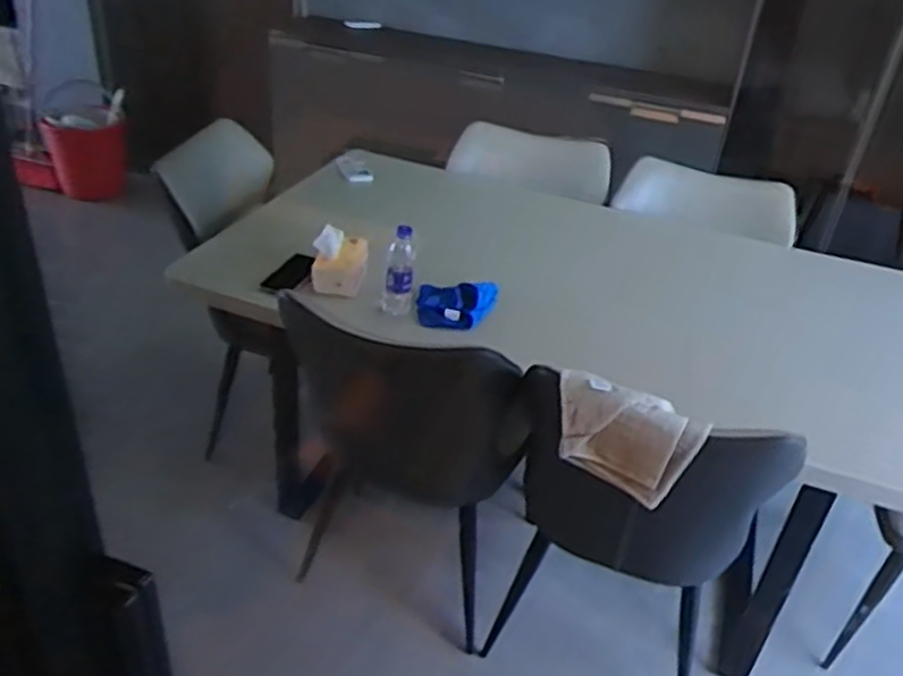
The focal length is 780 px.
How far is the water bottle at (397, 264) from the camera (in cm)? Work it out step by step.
Endpoints: (407, 224), (394, 315)
Actual size ~ 17.9 cm
Apparent size = sqrt((407 - 394)**2 + (315 - 224)**2) = 92 px
Depth = focal length * actual size / apparent size = 780 * 17.9 / 92 = 151.8 cm
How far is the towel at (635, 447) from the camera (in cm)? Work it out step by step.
Endpoints: (559, 374), (698, 453)
Actual size ~ 24.6 cm
Apparent size = sqrt((698 - 559)**2 + (453 - 374)**2) = 160 px
Depth = focal length * actual size / apparent size = 780 * 24.6 / 160 = 119.9 cm
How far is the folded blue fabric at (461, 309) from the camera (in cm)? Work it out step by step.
Endpoints: (415, 305), (495, 303)
Actual size ~ 16.1 cm
Apparent size = sqrt((495 - 415)**2 + (305 - 303)**2) = 80 px
Depth = focal length * actual size / apparent size = 780 * 16.1 / 80 = 157.0 cm
